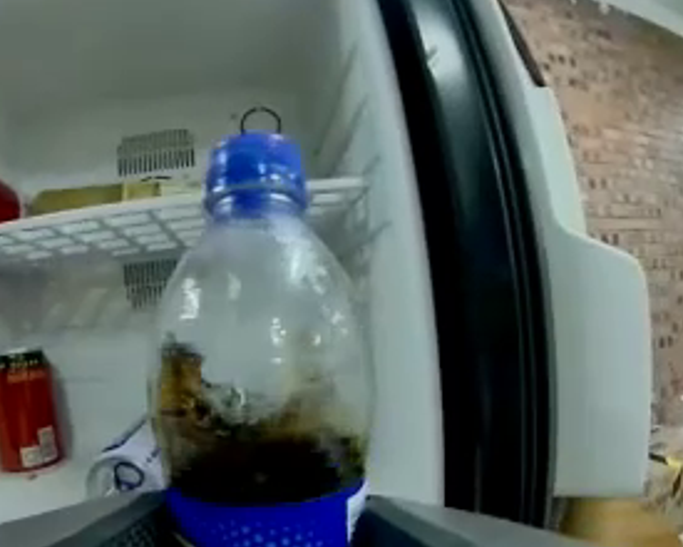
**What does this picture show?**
A clear bottle with a blue cap and dark liquid is between gripper jaws in front of an open fridge, with a red can and a white can inside and a brick wall to the right.

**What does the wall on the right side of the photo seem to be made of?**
It seems to be made of reddish-brown brick.

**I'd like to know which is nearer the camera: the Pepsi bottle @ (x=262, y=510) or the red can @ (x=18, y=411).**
the Pepsi bottle

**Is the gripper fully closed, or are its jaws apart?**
The jaws are apart, with a bottle between them.

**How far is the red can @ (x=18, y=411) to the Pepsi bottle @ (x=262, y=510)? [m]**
0.334 metres

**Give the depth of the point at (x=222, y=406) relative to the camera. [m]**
0.072 metres

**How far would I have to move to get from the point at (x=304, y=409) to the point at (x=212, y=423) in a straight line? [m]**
0.020 metres

